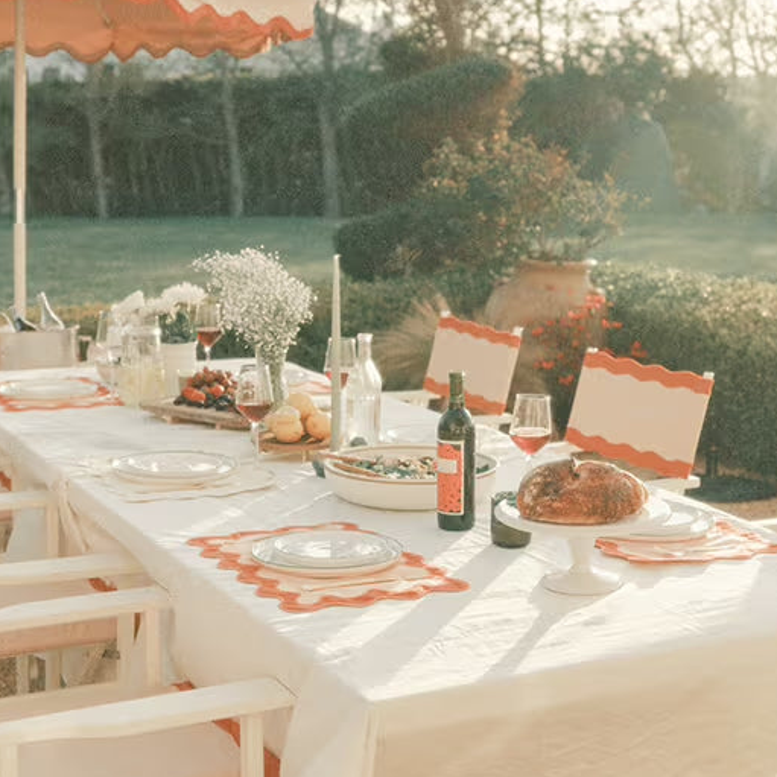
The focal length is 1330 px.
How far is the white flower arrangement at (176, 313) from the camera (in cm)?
422.3
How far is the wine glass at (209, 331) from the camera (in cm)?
405.9
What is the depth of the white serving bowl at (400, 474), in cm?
275.6
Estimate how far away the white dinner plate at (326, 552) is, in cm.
236.7
